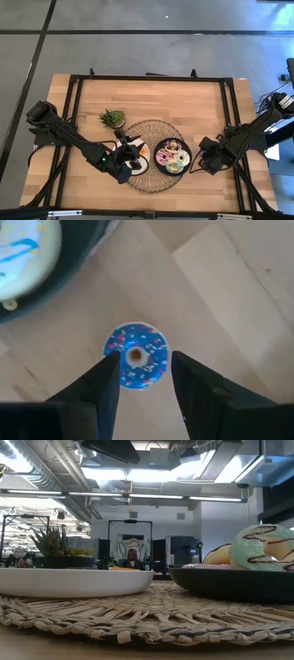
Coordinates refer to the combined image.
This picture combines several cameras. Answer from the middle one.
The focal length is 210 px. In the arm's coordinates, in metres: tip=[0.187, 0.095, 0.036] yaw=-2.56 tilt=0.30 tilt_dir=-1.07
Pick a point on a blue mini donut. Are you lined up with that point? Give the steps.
Blue mini donut: pixel (136, 355)
Going straight down, the gripper lands at: (145, 349)
Error right in the image ≈ -0.007 m
Error up in the image ≈ -0.005 m
Image right, in the arm's axes = (cos(yaw), sin(yaw)) = (cos(-2.56), sin(-2.56)) = (-0.836, -0.549)
Image up, in the arm's axes = (-sin(yaw), cos(yaw)) = (0.549, -0.836)
Move = error right × image right + error up × image up = -0.007 × (-0.836, -0.549) + (-0.005) × (0.549, -0.836) = (0.003, 0.008) m
Target = tip + move = (0.187, 0.095) + (0.003, 0.008) = (0.190, 0.103) m
Length of the move = √(0.003² + 0.008²) = 0.009 m
Lined up (within 0.02 m)? 0.009 < 0.02, so yes
